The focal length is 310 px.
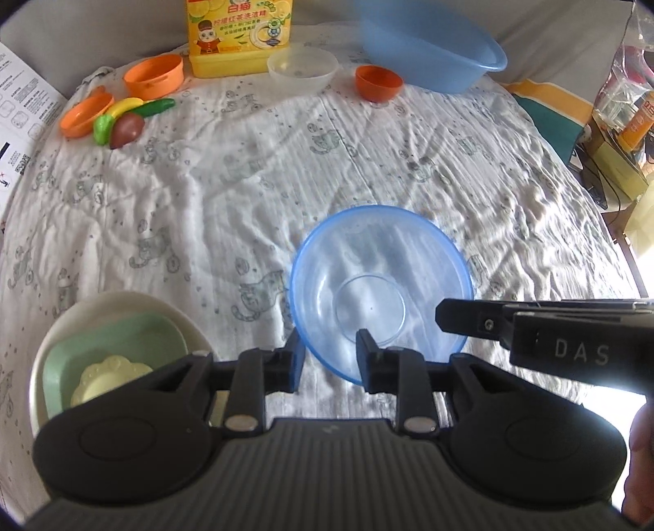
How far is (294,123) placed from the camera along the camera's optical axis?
0.324 m

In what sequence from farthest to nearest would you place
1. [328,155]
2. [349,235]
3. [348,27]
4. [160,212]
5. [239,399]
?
[348,27] → [328,155] → [160,212] → [349,235] → [239,399]

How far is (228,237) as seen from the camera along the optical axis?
242mm

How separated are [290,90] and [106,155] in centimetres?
24.2

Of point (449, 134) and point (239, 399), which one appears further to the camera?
point (449, 134)

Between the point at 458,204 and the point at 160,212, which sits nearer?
the point at 160,212

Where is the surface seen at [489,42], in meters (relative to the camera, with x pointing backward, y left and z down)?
(-0.389, -0.292, -0.403)

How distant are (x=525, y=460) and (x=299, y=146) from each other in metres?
0.319

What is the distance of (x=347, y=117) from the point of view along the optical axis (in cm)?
34.2

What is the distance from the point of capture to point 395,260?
180 mm

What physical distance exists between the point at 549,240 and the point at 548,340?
0.292 meters

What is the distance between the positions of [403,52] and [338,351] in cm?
40.5

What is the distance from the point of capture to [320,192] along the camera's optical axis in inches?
10.97

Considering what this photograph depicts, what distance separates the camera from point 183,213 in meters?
0.247

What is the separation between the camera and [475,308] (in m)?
0.129

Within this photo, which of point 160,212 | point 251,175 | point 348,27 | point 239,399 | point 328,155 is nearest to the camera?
point 239,399

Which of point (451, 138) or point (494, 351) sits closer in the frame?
point (494, 351)

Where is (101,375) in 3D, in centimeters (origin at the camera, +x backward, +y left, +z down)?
(-16.2, 16.6, 8.3)

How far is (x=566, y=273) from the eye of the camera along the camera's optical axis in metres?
0.271

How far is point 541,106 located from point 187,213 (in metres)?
0.683

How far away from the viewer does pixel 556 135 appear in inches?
17.85

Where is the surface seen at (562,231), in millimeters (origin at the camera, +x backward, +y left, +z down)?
(-307, -301, -39)

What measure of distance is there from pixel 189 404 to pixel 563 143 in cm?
69.5
